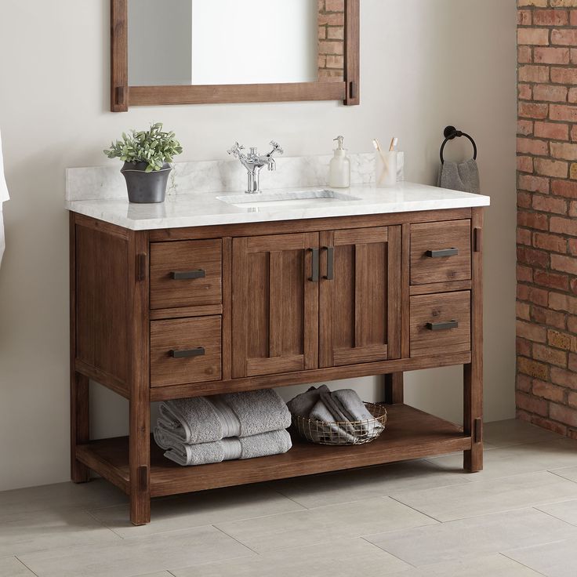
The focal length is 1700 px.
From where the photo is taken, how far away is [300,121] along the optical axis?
5806 millimetres

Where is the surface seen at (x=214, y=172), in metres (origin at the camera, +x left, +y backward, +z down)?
(0.24, -5.59, -0.38)

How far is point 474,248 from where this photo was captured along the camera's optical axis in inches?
214

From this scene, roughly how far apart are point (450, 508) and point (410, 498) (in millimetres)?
172

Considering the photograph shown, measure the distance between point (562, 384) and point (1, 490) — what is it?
212cm

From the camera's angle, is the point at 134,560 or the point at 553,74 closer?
the point at 134,560

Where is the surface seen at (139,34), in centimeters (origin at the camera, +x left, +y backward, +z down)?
(46, -527, -79)

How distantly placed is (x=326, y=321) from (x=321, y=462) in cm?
44

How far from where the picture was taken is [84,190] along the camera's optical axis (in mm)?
5299

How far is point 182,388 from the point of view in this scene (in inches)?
192

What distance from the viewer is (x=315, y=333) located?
5156 millimetres

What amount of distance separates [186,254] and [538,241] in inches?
76.9

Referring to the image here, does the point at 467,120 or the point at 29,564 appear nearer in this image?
the point at 29,564

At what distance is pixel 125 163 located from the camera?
511cm

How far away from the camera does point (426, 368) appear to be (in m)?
5.43

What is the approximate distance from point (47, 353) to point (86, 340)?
17cm

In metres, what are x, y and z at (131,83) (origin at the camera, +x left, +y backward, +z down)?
(0.49, -5.32, -0.64)

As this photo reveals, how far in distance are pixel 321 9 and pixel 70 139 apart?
1018 mm

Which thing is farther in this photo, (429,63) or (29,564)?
(429,63)

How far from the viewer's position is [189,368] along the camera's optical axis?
4878 mm

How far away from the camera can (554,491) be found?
5.37 metres
